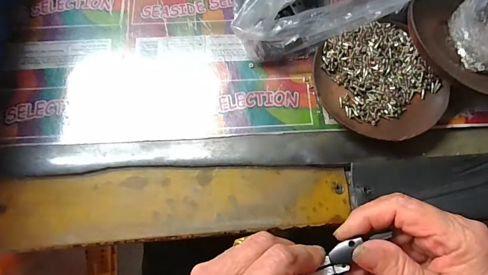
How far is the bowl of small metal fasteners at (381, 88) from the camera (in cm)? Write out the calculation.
Edge pixels: (313, 84), (449, 84)
Actual size ≈ 12.0 cm
Size in pixels = 449 - 313 = 136 px
Focal length ≈ 320 px
Depth = focal length * actual size / size in pixels = 320 * 12.0 / 136 = 28.2 cm
